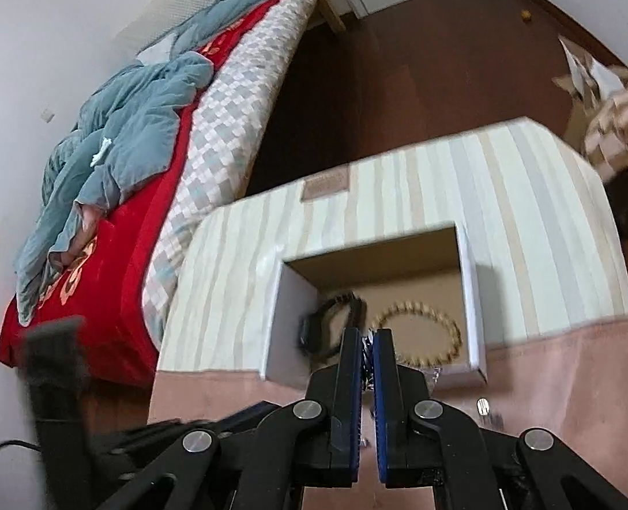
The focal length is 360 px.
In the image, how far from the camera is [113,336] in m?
0.589

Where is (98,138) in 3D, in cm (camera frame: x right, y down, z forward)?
(-74.2, -38.1, 99.7)

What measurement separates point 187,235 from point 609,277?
2.017 ft

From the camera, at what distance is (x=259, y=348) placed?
403mm

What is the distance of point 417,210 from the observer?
0.380 meters

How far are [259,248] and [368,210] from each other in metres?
0.163

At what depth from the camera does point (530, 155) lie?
324mm

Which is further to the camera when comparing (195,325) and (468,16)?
(468,16)

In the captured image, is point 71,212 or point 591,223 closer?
point 591,223

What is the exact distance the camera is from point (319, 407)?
78mm

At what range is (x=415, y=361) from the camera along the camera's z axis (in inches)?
11.71

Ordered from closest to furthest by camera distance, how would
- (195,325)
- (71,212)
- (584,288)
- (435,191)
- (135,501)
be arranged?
(135,501) < (584,288) < (435,191) < (195,325) < (71,212)

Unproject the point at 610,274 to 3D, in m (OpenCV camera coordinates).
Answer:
(0.256, 0.018, 0.230)

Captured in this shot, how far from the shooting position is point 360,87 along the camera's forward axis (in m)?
1.421

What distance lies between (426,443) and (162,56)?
2375mm

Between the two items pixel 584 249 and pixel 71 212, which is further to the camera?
pixel 71 212

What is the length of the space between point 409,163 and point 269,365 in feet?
0.950

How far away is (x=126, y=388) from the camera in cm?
124.5

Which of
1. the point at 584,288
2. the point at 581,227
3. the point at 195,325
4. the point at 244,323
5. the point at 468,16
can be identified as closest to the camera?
the point at 584,288

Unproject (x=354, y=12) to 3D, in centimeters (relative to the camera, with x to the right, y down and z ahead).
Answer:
(20.8, -156.4, 190.0)

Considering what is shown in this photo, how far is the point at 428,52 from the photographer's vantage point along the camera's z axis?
4.358 ft

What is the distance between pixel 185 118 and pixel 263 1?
101.1 centimetres

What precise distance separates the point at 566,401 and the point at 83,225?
3.445 feet
